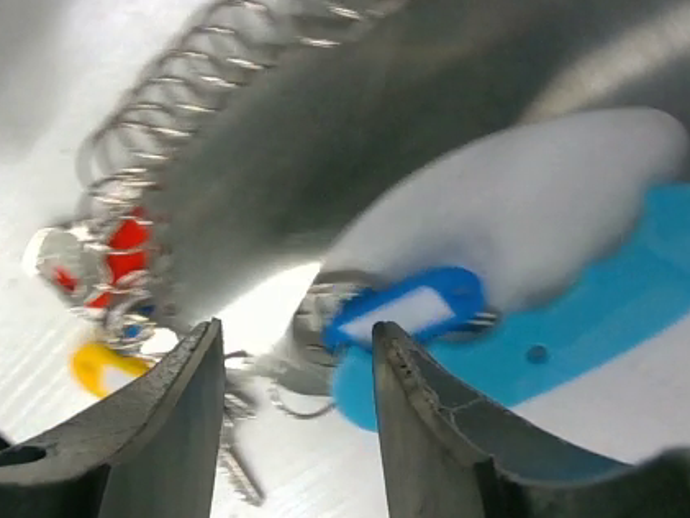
If the image were rotated 180 degrees, which side of the silver key at pixel (231, 464) would the blue tag at pixel (435, 300) be on, right or left?
left

Does a push to the right in the image carry the silver key at pixel (231, 464) away from or toward the blue tag at pixel (435, 300)?
toward

After rotating the image 180 degrees, would the blue tag at pixel (435, 300) be shown higher than the silver key at pixel (231, 464)?
no

